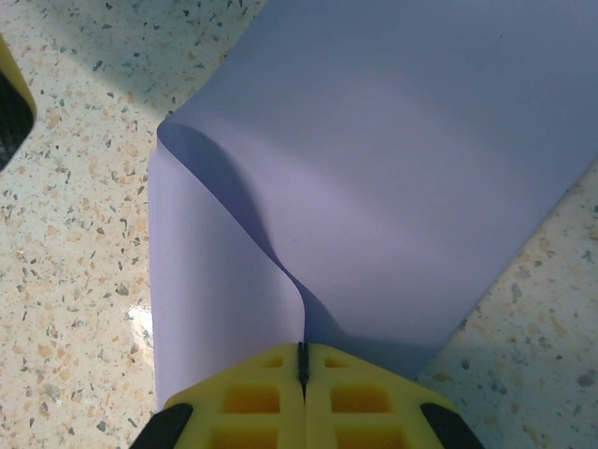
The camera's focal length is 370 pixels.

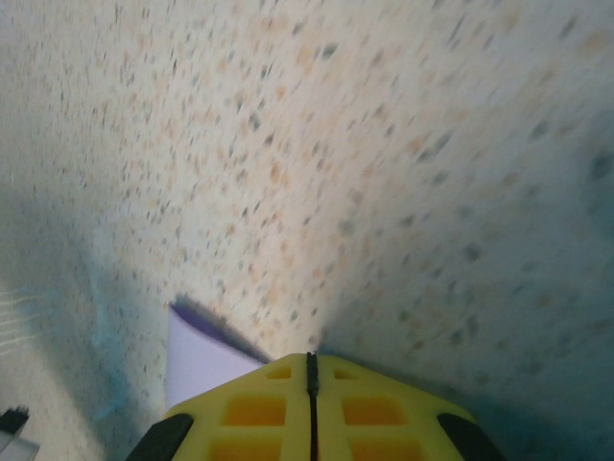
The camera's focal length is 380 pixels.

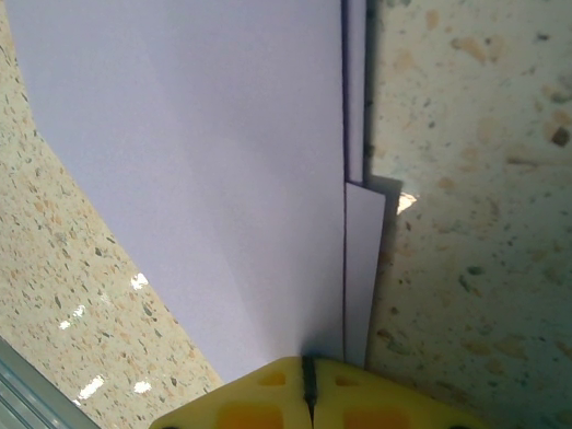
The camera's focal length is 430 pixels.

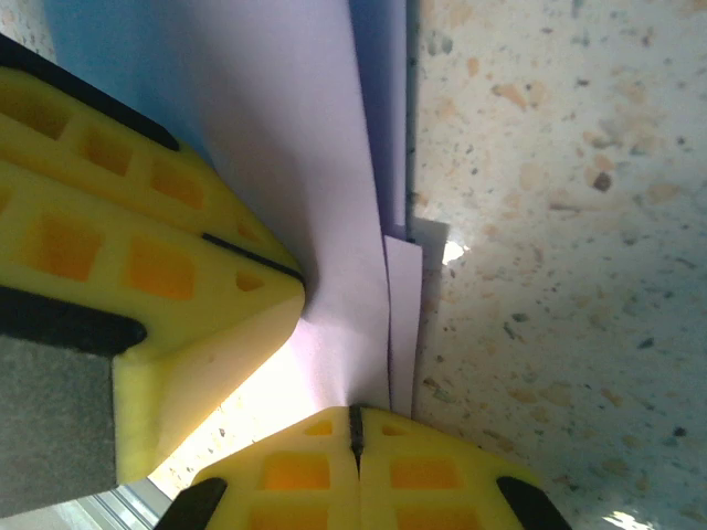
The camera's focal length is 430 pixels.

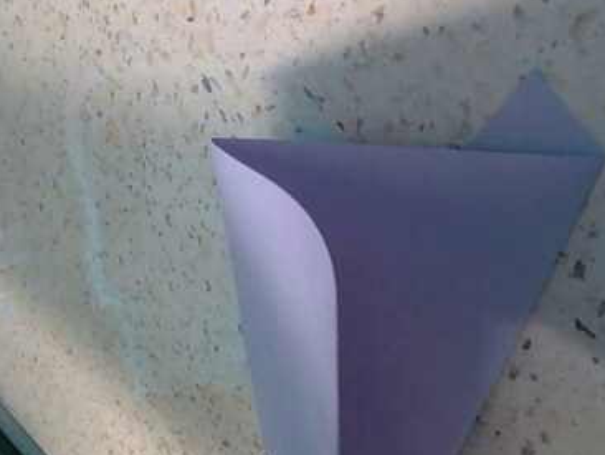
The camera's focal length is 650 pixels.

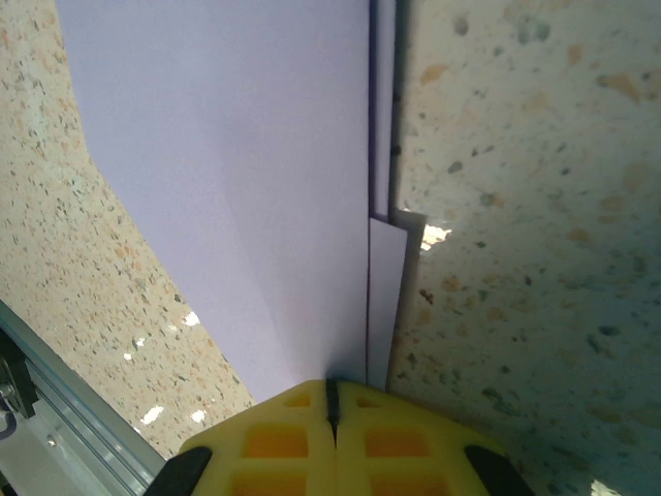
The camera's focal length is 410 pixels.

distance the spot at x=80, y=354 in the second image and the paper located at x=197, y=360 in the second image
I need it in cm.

14.0 cm

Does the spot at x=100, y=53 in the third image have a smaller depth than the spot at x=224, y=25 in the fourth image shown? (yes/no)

No

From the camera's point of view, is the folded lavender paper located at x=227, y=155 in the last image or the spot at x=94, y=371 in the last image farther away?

The spot at x=94, y=371 in the last image

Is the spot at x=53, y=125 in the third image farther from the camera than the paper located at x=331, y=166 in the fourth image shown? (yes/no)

Yes

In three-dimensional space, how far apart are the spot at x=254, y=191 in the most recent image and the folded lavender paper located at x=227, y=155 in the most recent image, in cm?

1.0 cm

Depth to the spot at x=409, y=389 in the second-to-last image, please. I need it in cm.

11.2 cm

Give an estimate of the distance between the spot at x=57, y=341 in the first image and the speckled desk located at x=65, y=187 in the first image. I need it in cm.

5.0 cm

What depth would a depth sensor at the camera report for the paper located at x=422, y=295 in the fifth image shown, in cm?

10.4 cm

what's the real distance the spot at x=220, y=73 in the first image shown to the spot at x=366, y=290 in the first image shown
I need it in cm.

7.9 cm

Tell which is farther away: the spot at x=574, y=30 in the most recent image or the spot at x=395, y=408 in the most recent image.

The spot at x=395, y=408 in the most recent image

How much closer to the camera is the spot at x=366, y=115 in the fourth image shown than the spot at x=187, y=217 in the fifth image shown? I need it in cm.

12.9 cm

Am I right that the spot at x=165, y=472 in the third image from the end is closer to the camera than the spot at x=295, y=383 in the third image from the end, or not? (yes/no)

No

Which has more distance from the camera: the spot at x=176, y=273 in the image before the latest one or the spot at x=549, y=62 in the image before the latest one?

The spot at x=176, y=273 in the image before the latest one

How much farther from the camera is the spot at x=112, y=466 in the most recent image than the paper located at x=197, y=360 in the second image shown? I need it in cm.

11.1 cm

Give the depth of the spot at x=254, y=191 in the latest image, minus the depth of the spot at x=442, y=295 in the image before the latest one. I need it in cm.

-2.1 cm

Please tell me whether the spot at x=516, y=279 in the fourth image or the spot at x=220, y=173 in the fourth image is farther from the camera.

The spot at x=220, y=173 in the fourth image

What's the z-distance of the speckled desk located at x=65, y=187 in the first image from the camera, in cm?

12.0 cm

